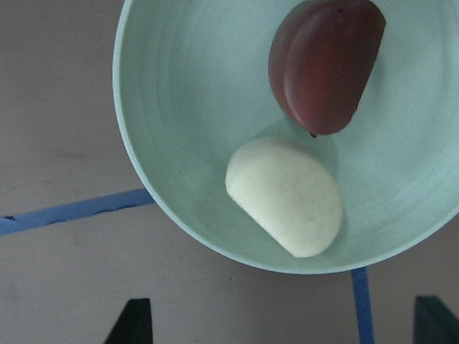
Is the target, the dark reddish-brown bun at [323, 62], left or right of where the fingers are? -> right
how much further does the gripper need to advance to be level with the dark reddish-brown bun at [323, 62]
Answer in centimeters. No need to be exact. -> 3
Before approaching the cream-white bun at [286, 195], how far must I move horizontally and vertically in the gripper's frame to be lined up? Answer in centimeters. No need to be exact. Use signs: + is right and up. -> 1, 3
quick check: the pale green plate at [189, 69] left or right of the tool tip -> left
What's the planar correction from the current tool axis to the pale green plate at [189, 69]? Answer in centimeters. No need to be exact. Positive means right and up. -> -4, 9
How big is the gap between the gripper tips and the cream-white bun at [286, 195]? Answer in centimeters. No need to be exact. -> 6
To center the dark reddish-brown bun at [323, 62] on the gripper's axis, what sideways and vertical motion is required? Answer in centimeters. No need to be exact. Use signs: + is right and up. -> 2, 9
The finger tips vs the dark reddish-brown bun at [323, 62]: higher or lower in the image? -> lower
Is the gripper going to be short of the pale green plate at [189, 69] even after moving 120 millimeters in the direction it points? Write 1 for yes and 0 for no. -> 0
